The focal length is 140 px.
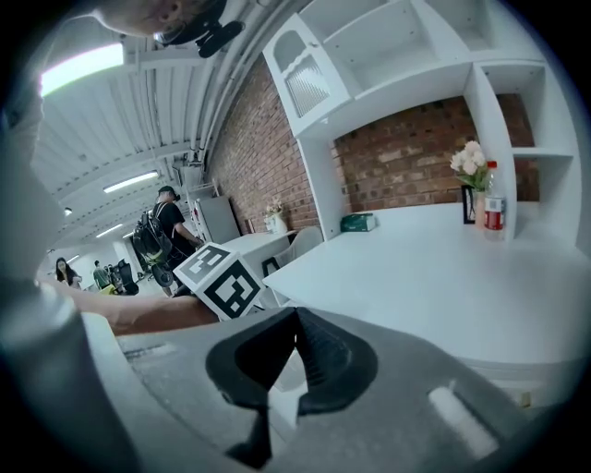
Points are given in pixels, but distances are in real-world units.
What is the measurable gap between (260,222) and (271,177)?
0.70m

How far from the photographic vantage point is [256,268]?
1090mm

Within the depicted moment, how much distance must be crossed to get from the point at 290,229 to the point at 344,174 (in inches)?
31.14

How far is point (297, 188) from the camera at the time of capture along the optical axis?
1145 millimetres

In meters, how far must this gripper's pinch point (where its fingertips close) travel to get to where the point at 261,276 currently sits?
1.07

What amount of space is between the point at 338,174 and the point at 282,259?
0.77 metres

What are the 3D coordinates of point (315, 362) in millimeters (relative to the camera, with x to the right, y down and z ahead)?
(14, 83, 75)

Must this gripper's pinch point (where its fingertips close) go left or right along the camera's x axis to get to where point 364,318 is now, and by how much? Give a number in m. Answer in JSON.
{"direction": "right", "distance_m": 0.131}

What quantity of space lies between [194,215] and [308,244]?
8.709ft

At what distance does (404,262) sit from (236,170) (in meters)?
2.19

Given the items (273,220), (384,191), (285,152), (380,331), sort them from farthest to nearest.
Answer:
(273,220), (285,152), (384,191), (380,331)

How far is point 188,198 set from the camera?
2.43 m

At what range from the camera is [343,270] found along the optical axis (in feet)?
1.28

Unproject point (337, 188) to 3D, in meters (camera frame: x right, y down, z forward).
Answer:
(0.246, -0.278, 0.755)

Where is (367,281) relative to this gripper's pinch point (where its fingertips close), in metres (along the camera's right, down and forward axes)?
(0.184, 0.051, 0.201)

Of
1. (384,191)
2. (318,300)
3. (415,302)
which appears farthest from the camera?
(384,191)

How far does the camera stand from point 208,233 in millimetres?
2220

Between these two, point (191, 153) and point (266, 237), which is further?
point (191, 153)

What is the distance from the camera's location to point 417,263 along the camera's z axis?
29.1 cm

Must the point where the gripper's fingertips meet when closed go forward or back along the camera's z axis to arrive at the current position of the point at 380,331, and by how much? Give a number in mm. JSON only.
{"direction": "back", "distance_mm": 43}

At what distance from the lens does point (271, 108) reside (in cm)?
97.8

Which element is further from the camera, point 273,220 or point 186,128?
point 186,128

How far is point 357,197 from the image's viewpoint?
791mm

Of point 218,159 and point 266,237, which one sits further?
point 218,159

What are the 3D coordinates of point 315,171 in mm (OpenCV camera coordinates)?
(102, -321, 638)

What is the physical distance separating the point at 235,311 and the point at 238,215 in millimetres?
2543

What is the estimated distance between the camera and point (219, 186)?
2.74 metres
